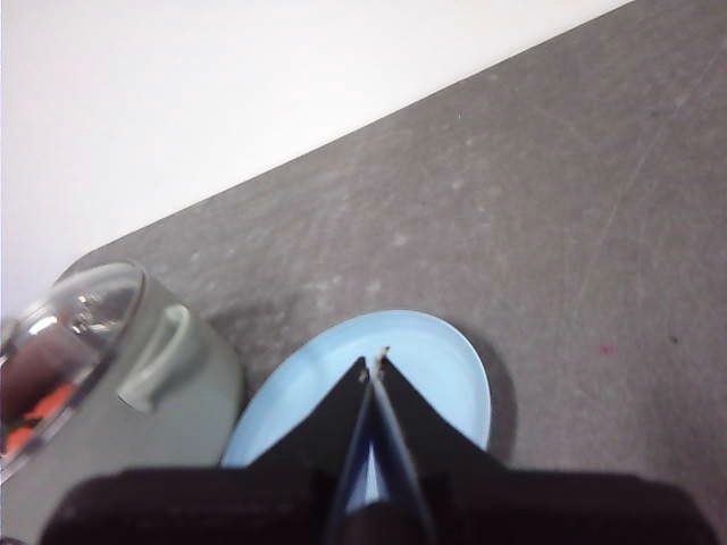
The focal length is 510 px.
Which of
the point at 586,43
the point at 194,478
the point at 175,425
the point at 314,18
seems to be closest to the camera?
the point at 194,478

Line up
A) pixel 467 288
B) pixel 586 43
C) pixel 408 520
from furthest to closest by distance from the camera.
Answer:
pixel 586 43, pixel 467 288, pixel 408 520

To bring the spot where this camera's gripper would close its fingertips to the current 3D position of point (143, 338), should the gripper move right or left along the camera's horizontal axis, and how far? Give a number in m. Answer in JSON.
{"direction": "left", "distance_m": 0.152}

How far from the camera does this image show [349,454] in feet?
0.282

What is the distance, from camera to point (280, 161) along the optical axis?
2.816 feet

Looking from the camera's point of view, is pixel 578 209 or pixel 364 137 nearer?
pixel 578 209

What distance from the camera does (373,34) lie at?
70.6cm

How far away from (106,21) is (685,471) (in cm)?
84.9

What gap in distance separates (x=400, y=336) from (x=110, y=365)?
0.649 feet

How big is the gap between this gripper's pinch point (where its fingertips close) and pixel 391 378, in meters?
0.021

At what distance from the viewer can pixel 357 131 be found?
79.1cm

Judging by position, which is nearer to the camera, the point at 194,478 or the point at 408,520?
the point at 194,478

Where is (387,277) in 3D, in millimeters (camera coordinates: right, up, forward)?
(14, -6, 477)

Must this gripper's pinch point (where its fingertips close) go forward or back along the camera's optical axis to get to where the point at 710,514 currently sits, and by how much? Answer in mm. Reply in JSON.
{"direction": "forward", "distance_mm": 95}

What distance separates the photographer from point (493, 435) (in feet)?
1.014

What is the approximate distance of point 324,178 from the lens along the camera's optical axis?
71.8 cm

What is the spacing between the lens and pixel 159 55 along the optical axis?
2.479 ft

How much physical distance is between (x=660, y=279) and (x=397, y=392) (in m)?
0.284

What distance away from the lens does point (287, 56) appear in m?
0.738

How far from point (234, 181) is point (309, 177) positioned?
0.211 metres

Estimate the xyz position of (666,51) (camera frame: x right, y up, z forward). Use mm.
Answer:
(296, 222, 518)

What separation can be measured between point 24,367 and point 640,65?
65.8cm

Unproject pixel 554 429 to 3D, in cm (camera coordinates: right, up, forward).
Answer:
(10.4, -9.0, 29.2)

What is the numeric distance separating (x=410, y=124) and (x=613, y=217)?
0.381m

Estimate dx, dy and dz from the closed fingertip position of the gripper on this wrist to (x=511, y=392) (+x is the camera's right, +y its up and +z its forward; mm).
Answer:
(88, -51, 190)

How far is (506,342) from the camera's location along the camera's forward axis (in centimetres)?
35.4
